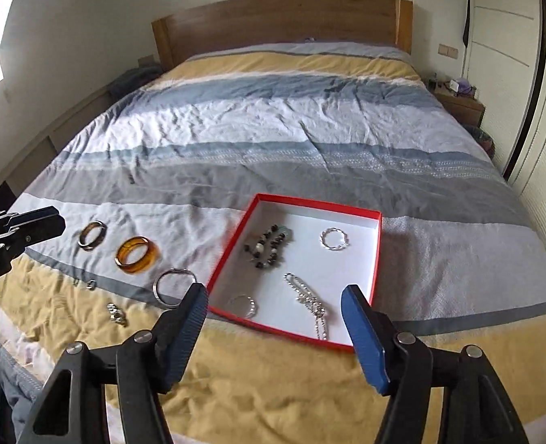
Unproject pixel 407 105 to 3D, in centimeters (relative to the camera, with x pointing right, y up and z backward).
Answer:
(49.4, 42.9, -75.4)

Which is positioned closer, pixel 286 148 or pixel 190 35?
pixel 286 148

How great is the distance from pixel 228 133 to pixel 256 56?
2.715 feet

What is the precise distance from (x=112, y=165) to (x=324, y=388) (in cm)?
78.5

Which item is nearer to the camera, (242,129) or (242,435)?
(242,435)

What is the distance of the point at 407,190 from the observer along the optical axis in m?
0.43

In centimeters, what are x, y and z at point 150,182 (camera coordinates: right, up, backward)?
(-29.6, 9.6, -54.5)

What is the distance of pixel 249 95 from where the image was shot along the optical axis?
0.88 metres

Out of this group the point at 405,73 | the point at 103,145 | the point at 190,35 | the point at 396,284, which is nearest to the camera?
the point at 396,284

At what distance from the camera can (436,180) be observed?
0.46 m

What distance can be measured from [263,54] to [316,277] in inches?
51.46

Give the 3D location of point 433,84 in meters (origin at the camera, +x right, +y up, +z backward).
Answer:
(1.083, 0.934, -1.242)

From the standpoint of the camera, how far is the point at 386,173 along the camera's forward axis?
480mm

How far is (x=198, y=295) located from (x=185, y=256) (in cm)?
30.9

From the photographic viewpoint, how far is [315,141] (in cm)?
59.1

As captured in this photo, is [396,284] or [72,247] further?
[72,247]

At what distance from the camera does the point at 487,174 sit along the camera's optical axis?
1.492ft

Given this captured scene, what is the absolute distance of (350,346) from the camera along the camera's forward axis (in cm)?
24.5

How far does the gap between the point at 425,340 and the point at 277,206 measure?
307 mm

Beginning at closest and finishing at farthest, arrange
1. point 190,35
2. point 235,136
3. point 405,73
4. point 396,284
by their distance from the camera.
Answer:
point 396,284 → point 235,136 → point 405,73 → point 190,35

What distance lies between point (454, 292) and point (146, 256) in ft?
1.62

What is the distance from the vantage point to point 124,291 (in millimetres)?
346

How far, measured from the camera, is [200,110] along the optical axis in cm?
83.7
